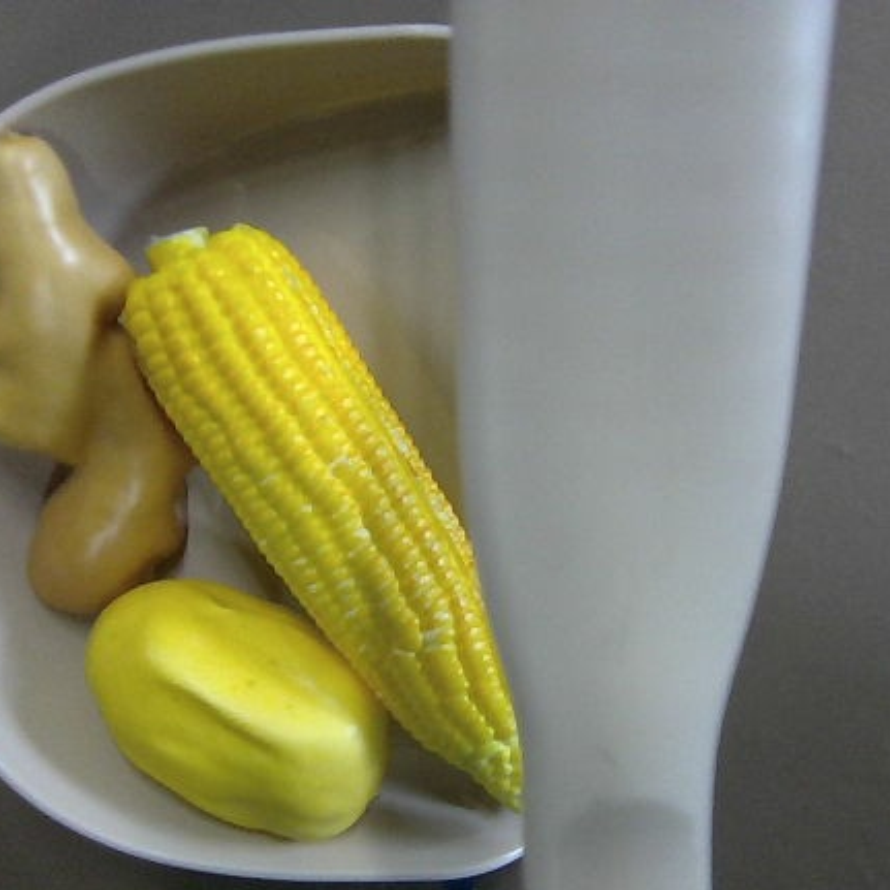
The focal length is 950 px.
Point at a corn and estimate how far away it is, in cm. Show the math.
Location: (250, 362)
Edges: (274, 566), (425, 465)
Apparent size = √((425 - 274)² + (566 - 465)²) = 182 px
True size ≈ 4.8 cm
Distance = focal length × true size / apparent size = 950 × 4.8 / 182 = 25.1 cm
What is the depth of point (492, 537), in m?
0.13
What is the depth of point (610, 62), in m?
0.11
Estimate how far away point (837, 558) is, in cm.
28.6
